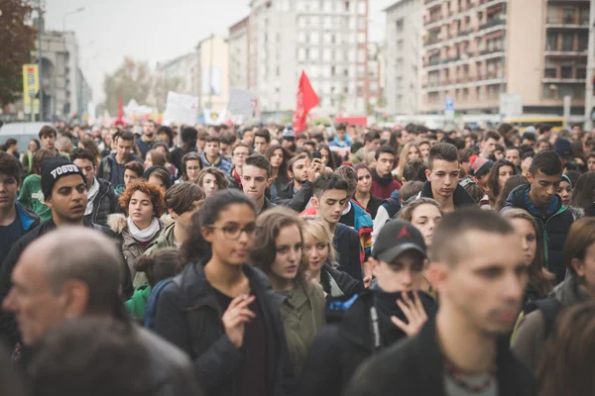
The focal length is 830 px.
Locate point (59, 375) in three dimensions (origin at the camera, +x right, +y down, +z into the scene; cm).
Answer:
(-68, 51, 239)

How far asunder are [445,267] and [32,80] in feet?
99.4

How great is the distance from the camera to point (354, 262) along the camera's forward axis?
22.7 ft

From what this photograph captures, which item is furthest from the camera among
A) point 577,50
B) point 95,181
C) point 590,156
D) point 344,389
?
point 577,50

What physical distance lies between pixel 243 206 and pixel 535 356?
1.56 metres

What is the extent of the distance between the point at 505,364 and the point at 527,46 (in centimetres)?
7892

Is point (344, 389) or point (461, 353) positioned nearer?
point (461, 353)

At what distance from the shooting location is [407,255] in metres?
4.03

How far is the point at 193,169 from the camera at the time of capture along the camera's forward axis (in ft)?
36.6

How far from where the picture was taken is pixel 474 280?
2.78 metres

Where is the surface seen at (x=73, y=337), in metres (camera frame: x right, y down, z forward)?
(-0.66, 0.41, 2.45)

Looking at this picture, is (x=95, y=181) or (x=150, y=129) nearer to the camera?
(x=95, y=181)

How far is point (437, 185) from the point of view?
24.0 ft

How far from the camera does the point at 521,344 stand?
12.7 ft

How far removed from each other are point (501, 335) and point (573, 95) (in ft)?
262

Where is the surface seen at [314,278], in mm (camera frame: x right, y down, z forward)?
(116, 540, 5555)

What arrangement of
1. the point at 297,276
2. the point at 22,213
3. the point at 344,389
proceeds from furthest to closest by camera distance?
the point at 22,213
the point at 297,276
the point at 344,389

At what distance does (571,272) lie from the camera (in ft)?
14.9

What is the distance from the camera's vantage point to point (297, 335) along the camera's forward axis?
4.52 metres

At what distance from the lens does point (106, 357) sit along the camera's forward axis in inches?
95.7

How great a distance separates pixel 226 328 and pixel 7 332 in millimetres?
2156

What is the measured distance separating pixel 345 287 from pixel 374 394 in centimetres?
309
